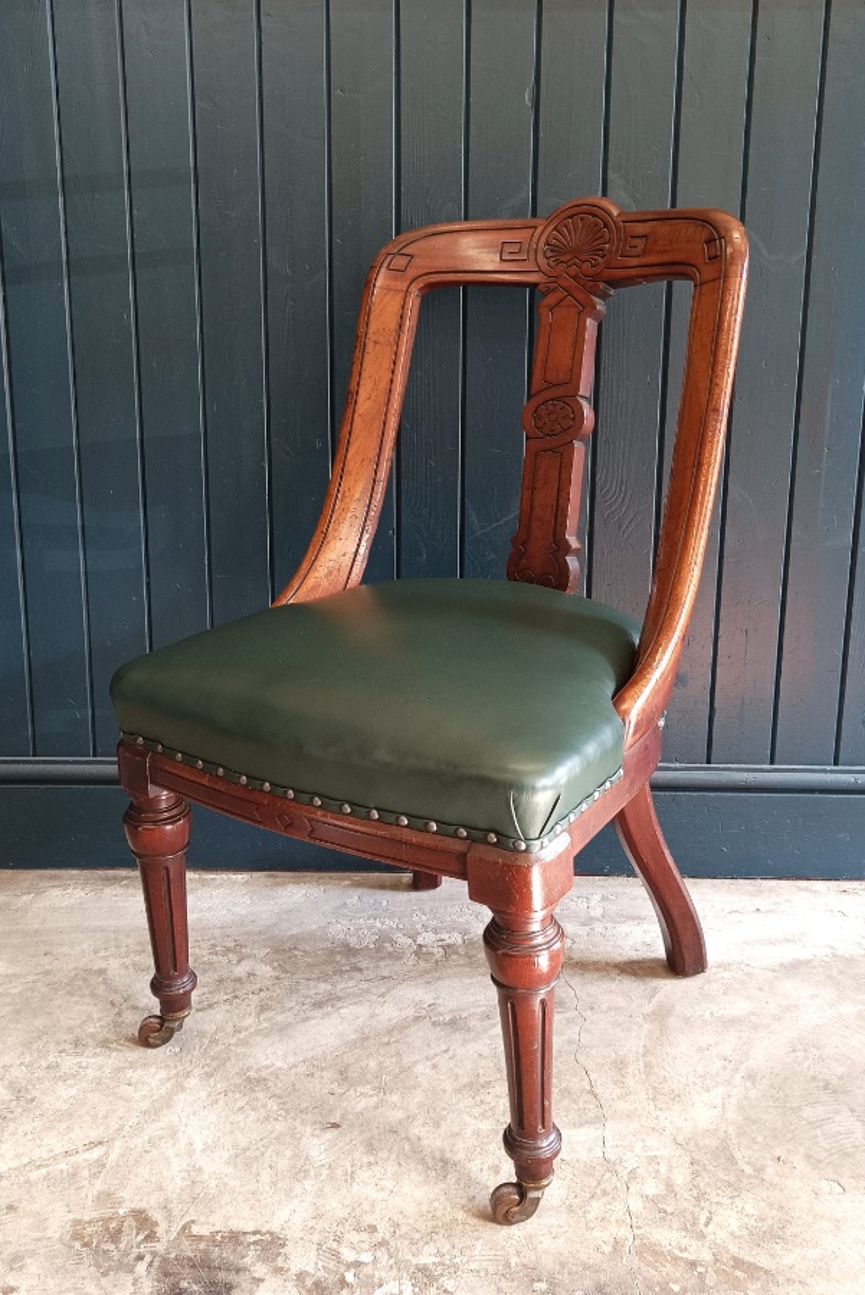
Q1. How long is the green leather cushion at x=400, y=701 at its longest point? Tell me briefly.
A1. 1.6 feet end to end.

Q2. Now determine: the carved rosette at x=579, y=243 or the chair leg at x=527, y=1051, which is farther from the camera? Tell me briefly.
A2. The carved rosette is farther.

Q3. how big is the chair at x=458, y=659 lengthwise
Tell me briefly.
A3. Roughly 3.2 feet at its longest.

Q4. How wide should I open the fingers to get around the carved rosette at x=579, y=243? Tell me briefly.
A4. Something like 0.3 feet.

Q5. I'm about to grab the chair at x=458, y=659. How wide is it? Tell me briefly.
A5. Around 1.7 feet across.

